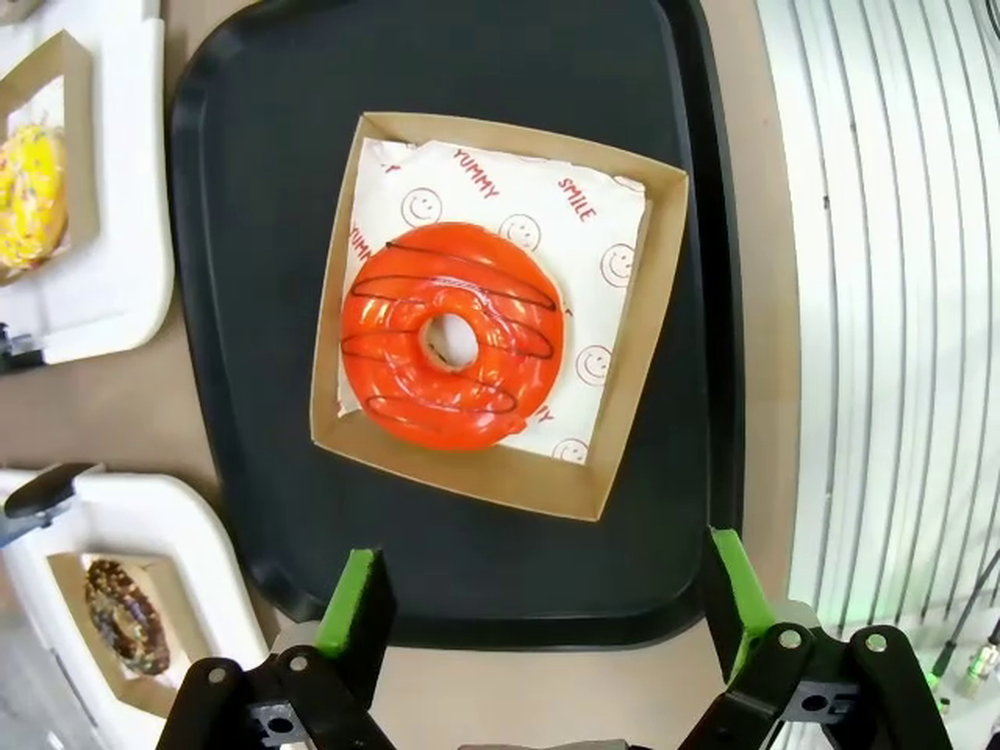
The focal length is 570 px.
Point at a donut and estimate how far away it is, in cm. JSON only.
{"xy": [442, 269], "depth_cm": 21.1}
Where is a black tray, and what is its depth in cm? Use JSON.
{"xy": [275, 89], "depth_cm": 24.1}
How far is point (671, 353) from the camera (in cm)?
23.9
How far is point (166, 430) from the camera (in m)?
0.299
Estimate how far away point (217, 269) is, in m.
0.268
